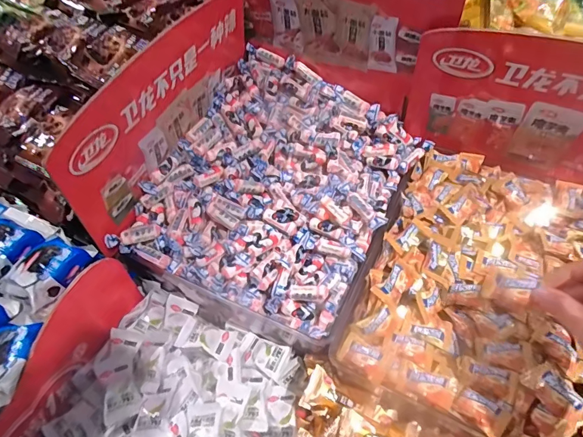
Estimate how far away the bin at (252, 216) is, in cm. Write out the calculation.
Edge pixels: (336, 84), (216, 320)
Actual size ≈ 30.2 cm
Apparent size = √((336 − 216)² + (320 − 84)²) = 265 px
Focal length ≈ 400 px
Depth = focal length × actual size ÷ apparent size = 400 × 30.2 ÷ 265 = 45.6 cm
